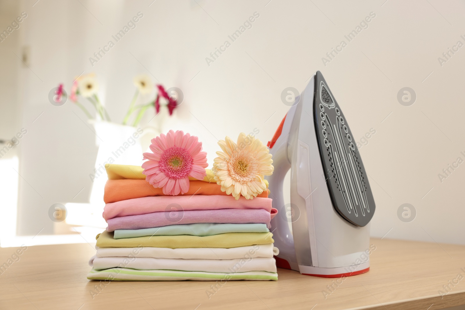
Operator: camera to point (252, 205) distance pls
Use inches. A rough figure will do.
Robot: 23
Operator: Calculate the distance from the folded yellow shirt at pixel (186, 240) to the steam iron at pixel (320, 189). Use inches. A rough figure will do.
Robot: 8
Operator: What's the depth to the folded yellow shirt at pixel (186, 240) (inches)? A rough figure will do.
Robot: 22
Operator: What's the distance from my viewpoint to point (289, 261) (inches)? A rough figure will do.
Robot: 25
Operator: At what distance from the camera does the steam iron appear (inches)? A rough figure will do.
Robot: 23
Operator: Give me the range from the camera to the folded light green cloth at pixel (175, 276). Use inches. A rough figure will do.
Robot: 22
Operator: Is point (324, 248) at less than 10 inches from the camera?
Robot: no
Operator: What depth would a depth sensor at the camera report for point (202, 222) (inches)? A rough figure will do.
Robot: 22
